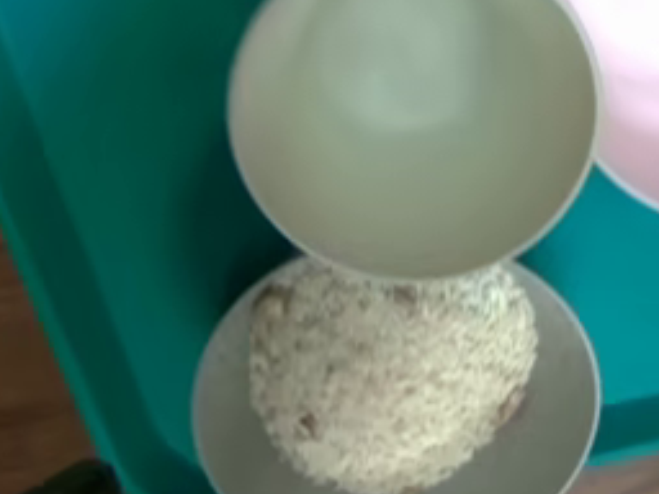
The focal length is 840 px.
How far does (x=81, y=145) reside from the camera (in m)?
0.268

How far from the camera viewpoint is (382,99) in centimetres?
24.4

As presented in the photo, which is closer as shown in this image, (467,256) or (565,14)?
(565,14)

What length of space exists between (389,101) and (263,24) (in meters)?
0.081

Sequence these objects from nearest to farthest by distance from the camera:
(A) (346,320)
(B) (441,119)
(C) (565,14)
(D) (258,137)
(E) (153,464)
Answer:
(C) (565,14), (D) (258,137), (B) (441,119), (A) (346,320), (E) (153,464)

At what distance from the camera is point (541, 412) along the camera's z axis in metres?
0.276

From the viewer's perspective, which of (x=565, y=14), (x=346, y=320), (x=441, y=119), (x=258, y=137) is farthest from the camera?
(x=346, y=320)

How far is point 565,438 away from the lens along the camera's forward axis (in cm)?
26.3

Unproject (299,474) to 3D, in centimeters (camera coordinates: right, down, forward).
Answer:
(-0.9, 7.6, 29.0)

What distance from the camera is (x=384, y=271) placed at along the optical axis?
0.187 meters

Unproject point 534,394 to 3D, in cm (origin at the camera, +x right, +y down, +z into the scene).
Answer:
(7.0, 5.1, 28.1)

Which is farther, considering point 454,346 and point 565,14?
point 454,346

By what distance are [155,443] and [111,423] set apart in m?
0.022

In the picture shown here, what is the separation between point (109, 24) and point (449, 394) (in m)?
0.158

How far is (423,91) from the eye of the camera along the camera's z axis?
0.240 meters

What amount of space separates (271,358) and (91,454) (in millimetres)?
85

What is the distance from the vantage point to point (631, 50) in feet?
0.781

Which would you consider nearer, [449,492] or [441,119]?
[441,119]

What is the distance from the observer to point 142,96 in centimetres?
26.1

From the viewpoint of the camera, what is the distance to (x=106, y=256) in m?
0.284

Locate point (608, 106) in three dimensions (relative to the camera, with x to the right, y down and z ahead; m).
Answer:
(0.083, -0.042, 0.239)

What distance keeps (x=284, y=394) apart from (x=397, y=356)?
1.56 inches
